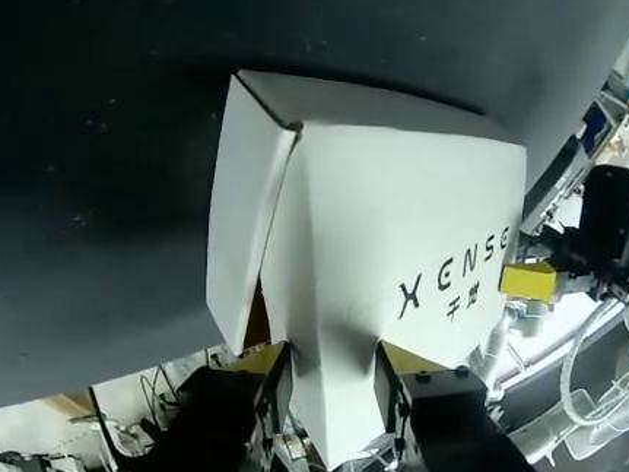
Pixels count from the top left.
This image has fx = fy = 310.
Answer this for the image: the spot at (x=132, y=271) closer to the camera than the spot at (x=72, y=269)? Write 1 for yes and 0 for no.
0
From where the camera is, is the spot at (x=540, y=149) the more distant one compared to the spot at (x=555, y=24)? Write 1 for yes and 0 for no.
1
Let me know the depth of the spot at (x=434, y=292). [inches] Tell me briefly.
It's roughly 5.4 inches from the lens.
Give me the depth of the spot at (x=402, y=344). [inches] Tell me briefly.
About 5.1 inches from the camera.
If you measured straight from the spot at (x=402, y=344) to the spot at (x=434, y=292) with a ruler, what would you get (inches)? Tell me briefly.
1.1 inches
